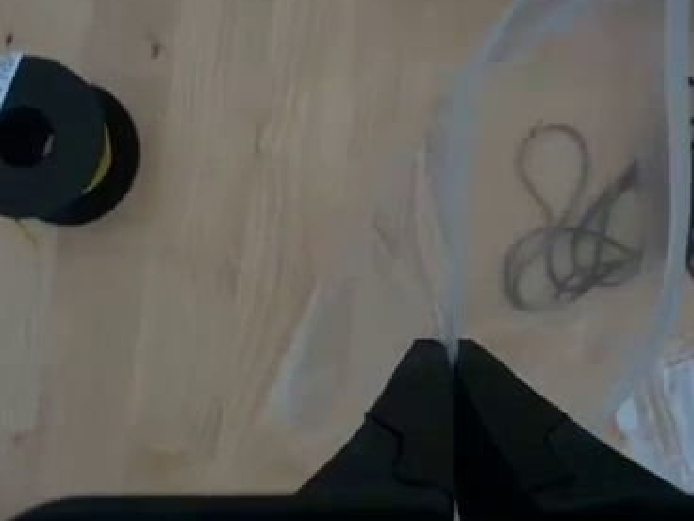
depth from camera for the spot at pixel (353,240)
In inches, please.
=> The estimated depth of the spot at pixel (353,240) from the camera is 10.8 in.
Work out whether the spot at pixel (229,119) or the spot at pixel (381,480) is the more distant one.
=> Of the two, the spot at pixel (229,119) and the spot at pixel (381,480), the farther is the spot at pixel (229,119).
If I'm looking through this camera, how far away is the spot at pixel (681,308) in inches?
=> In camera coordinates, the spot at pixel (681,308) has a depth of 10.1 in.
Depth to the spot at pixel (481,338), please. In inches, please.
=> Along the camera's viewing axis, the spot at pixel (481,338) is 10.7 in out.
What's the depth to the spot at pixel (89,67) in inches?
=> The camera is separated from the spot at pixel (89,67) by 11.5 in.
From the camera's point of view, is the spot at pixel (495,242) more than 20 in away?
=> no
